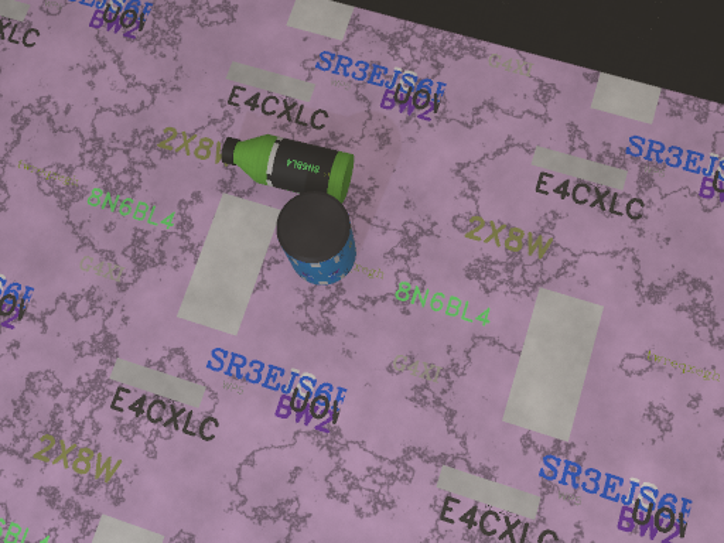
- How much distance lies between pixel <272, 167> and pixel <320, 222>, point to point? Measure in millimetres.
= 116
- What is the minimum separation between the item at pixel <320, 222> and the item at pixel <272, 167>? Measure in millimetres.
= 17
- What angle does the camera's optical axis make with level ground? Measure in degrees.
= 76
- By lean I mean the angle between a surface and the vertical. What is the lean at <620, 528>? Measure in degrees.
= 90
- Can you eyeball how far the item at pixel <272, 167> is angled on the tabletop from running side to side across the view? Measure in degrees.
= 15
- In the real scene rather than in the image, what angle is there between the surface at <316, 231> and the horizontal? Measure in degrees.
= 0
